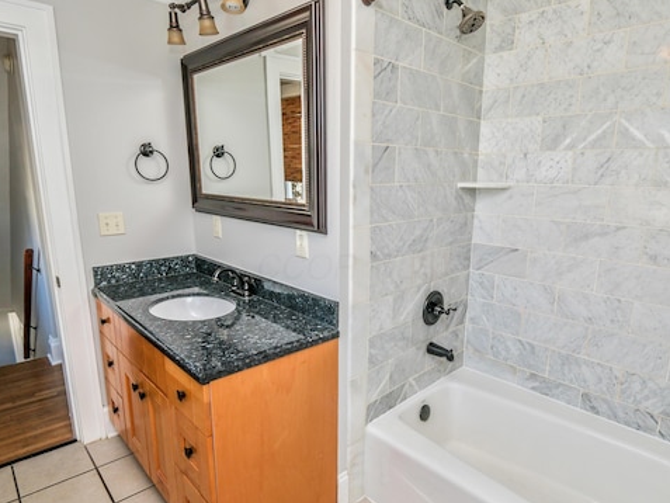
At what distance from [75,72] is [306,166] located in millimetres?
1231

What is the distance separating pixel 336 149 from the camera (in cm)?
147

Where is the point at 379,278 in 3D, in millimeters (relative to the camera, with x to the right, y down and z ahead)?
(178, 109, 1619)

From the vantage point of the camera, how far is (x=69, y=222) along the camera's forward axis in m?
2.00

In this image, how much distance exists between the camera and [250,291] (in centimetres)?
196

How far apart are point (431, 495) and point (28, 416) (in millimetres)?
2266

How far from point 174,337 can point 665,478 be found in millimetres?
1891

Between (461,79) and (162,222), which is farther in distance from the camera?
(162,222)

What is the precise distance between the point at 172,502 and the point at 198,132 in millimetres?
1711

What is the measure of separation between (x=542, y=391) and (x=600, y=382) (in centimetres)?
27

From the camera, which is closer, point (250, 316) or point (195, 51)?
point (250, 316)

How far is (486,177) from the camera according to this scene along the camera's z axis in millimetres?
2042

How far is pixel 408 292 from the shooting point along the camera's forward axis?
1.77 metres

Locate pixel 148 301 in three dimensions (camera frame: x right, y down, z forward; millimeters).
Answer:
(-843, 229, 1906)

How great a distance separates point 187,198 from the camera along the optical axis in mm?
2374

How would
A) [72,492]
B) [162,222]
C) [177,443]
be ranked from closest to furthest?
[177,443], [72,492], [162,222]

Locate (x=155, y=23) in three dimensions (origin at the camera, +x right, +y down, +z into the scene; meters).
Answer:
(-0.89, -1.13, 2.14)

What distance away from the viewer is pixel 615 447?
1.61 meters

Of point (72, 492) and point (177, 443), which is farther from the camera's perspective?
point (72, 492)

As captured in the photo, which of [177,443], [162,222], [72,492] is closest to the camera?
[177,443]

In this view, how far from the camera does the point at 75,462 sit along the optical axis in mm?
2026

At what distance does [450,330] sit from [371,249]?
2.63ft

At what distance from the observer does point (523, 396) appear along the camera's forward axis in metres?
1.94
